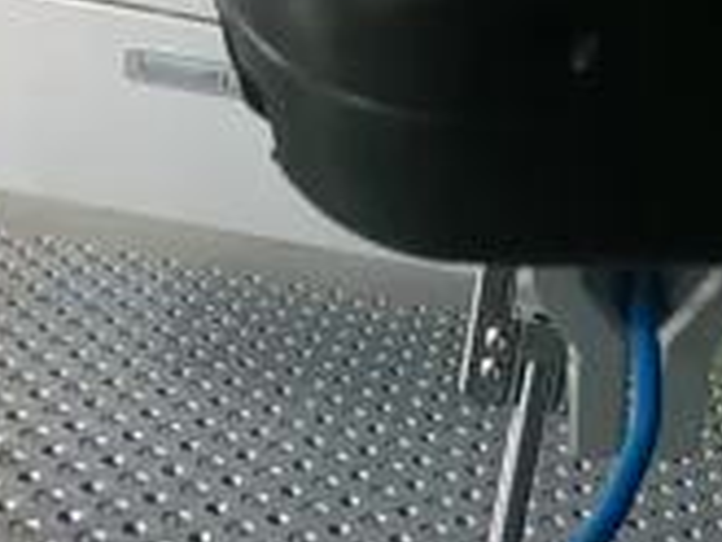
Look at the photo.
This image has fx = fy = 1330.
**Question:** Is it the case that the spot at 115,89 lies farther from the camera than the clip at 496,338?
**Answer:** yes

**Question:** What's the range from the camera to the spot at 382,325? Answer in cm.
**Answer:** 61.1

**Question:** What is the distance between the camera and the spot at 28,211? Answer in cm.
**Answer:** 69.3

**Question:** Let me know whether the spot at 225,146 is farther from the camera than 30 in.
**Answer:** yes

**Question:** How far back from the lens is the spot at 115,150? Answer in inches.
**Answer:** 46.7

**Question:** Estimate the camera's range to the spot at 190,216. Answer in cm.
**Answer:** 119.3

